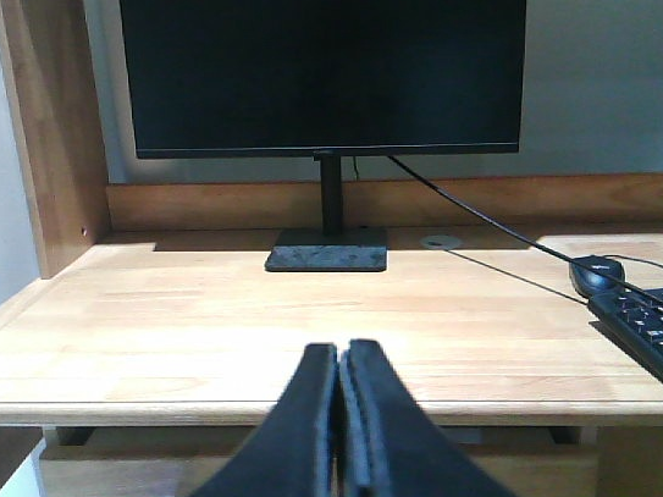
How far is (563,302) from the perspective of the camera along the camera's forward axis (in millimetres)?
719

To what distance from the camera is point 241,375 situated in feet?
1.935

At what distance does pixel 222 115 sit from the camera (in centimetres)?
82.5

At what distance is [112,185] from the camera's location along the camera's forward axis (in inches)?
40.12

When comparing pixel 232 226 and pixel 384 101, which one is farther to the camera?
pixel 232 226

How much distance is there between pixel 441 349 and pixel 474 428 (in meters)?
0.086

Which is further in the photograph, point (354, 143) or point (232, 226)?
point (232, 226)

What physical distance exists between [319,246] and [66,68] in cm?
44.4

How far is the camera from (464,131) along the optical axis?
2.649 feet

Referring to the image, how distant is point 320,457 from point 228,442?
1.752ft

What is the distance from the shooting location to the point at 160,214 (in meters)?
1.034

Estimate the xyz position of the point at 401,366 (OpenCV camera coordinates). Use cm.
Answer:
(6.8, 11.6, 59.3)

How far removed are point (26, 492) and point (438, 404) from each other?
74.4 centimetres

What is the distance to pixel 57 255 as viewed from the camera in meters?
0.864

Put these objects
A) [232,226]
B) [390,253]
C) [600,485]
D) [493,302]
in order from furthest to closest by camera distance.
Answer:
[232,226] → [390,253] → [493,302] → [600,485]

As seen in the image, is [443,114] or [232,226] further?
[232,226]

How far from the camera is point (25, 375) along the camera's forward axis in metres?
0.604

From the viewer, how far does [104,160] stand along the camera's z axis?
3.313 feet

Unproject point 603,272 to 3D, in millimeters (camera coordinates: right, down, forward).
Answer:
(324, 29, 720)

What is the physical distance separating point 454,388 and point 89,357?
0.371 meters

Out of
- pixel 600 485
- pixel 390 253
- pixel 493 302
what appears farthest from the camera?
pixel 390 253

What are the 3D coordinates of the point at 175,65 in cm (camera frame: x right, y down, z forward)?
(-20.8, -24.4, 80.5)
